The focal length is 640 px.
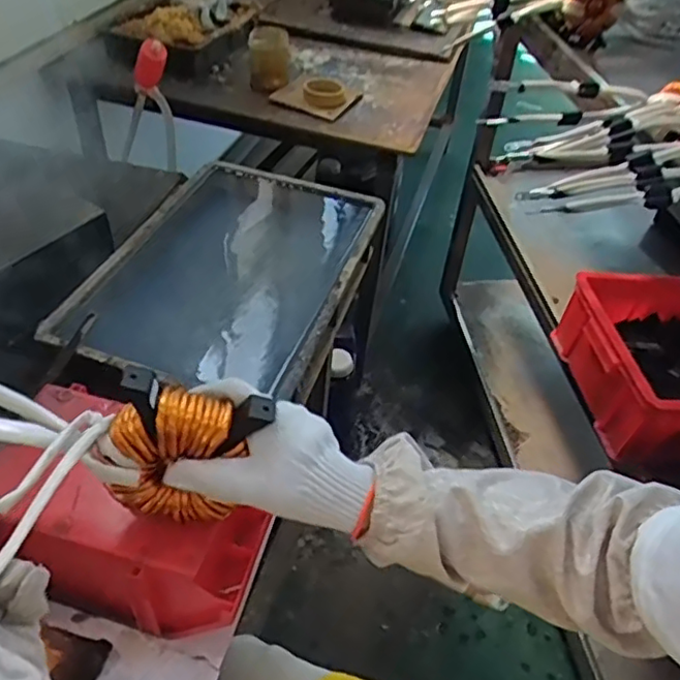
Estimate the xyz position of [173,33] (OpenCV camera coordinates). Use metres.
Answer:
(-0.390, -0.716, 1.488)

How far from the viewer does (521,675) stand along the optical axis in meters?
1.244

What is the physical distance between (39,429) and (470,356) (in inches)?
58.95

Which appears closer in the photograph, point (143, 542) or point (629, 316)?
point (143, 542)

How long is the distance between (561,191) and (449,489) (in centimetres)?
56.0

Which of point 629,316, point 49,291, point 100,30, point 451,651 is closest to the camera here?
point 49,291

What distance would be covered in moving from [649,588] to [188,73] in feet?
4.801

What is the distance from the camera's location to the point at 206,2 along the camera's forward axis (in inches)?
62.94

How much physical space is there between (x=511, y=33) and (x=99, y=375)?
1407 millimetres

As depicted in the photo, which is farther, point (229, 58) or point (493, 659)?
point (229, 58)

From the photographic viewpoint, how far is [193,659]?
529 millimetres

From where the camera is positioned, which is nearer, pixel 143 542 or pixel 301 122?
pixel 143 542

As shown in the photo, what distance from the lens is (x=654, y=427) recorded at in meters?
0.918

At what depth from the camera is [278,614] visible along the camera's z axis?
1351 millimetres

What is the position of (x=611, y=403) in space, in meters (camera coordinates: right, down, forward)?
(0.425, 0.100, 0.997)

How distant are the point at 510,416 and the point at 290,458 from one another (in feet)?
4.244

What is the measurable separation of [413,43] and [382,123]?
627 mm

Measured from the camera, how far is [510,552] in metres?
0.405

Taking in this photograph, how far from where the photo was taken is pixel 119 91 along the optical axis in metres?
1.485

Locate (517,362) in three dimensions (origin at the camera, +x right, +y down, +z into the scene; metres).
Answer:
(0.478, 0.060, 1.715)

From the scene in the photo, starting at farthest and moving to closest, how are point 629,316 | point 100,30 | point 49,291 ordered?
point 100,30, point 629,316, point 49,291

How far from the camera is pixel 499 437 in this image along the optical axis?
1.640 metres

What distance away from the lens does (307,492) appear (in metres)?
0.425
